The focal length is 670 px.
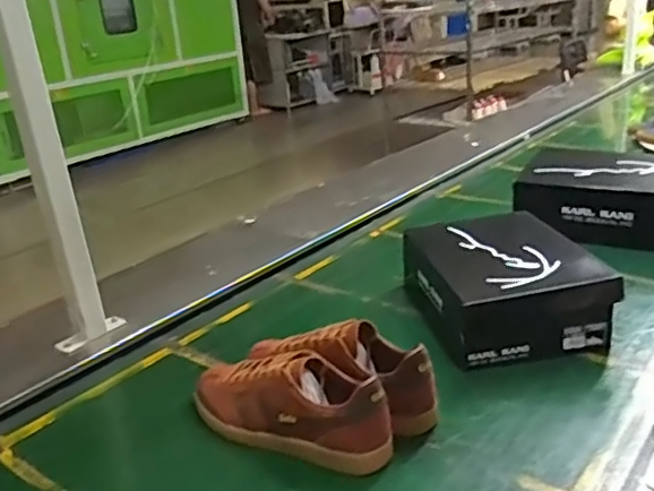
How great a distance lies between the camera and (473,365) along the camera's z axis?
951 mm

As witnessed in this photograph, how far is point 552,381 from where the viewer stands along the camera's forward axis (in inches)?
36.61

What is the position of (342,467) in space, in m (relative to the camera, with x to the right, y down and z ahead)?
(0.017, 0.254, 0.767)

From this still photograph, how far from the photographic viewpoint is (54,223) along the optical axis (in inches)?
38.89

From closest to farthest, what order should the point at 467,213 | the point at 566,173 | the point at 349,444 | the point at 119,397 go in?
the point at 349,444 → the point at 119,397 → the point at 566,173 → the point at 467,213

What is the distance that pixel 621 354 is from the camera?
981mm

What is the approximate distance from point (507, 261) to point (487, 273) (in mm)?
52

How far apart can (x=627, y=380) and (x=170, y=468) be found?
0.617m

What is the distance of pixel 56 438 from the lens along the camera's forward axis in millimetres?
883

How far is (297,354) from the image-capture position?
0.832 metres

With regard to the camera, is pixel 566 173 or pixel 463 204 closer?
pixel 566 173

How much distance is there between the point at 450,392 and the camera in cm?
91.0

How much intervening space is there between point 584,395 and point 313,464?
0.382 m

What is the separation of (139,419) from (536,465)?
1.686 ft

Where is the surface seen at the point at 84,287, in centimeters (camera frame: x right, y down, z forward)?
(-37.6, 6.6, 103.8)

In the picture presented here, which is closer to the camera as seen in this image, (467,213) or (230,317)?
(230,317)

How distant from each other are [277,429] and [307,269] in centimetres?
52.5

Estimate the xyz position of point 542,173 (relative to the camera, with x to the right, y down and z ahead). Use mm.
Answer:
(451, -150, 1405)

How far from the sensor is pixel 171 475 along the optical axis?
807 mm

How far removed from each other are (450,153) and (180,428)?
4.453 feet

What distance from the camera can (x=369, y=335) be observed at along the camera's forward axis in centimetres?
88.9

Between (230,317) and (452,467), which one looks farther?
(230,317)

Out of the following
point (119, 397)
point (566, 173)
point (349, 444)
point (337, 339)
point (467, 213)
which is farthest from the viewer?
point (467, 213)
